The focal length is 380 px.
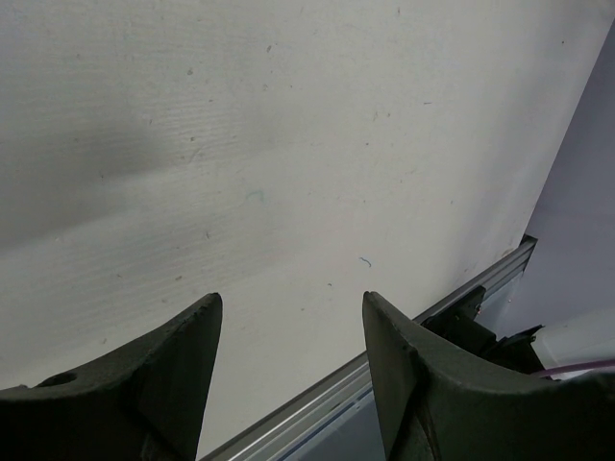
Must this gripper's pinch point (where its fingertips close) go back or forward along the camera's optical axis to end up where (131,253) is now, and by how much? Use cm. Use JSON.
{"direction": "forward", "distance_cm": 4.0}

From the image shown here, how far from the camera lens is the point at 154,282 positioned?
0.670 feet

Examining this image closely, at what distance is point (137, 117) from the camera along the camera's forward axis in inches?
6.41

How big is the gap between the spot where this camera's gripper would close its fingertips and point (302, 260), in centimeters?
13.2

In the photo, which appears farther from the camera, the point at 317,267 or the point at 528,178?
the point at 528,178

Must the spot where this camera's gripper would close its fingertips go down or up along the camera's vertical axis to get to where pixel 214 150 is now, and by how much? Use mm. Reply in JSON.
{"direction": "up", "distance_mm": 68}

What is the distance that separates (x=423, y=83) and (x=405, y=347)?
0.249 m

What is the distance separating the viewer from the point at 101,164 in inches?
6.34

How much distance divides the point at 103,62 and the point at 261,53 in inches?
2.93

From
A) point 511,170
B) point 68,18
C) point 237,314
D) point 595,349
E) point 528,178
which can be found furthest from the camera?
point 528,178

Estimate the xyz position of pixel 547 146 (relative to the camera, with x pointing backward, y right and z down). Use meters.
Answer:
(-0.536, 0.338, -0.126)

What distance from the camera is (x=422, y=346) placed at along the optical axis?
9.0 centimetres

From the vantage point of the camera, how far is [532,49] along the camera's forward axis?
1.240ft

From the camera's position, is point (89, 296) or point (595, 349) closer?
point (89, 296)

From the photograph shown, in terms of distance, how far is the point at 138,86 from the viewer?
158 mm

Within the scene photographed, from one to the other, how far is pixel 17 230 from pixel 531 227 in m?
0.772

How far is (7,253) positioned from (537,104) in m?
0.519

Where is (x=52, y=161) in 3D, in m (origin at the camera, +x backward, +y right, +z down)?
(-0.149, -0.105, -0.029)

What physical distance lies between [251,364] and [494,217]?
1.294ft

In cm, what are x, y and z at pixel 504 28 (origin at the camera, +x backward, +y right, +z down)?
(-32.5, 16.7, -18.0)

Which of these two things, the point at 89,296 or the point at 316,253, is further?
the point at 316,253

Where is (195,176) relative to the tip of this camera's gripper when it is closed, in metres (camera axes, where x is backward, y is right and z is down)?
(-0.045, -0.053, -0.054)

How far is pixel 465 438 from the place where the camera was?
5.6 cm

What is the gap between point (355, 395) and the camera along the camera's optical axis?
0.454 m

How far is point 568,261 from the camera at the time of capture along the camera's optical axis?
0.678 metres

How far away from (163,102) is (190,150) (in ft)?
0.086

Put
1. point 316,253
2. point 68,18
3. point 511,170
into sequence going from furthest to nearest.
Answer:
point 511,170, point 316,253, point 68,18
